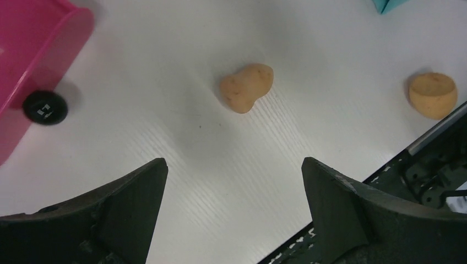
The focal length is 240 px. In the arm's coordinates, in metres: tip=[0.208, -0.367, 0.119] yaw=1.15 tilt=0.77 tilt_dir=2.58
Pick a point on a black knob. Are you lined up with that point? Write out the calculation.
Black knob: pixel (44, 104)
Going straight down, the gripper lands at: (221, 139)
Error right in the image ~ -0.146 m
Error up in the image ~ 0.038 m
Image right, in the arm's axes = (cos(yaw), sin(yaw)) = (cos(1.15), sin(1.15)) = (0.408, 0.913)
Image up, in the arm's axes = (-sin(yaw), cos(yaw)) = (-0.913, 0.408)
Move = error right * image right + error up * image up = -0.146 * (0.408, 0.913) + 0.038 * (-0.913, 0.408) = (-0.094, -0.118) m
Target = tip + move = (0.208, -0.367) + (-0.094, -0.118) = (0.114, -0.485) m
Length of the move = sqrt((-0.094)**2 + (-0.118)**2) = 0.151 m
Lined up (within 0.02 m)? 0.151 >= 0.02, so no
